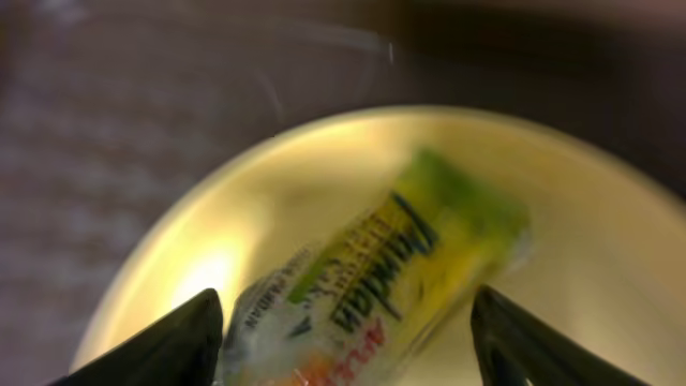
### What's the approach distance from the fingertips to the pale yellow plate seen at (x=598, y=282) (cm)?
1.2 cm

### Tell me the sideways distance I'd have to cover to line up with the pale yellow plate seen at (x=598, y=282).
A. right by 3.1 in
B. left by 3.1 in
A

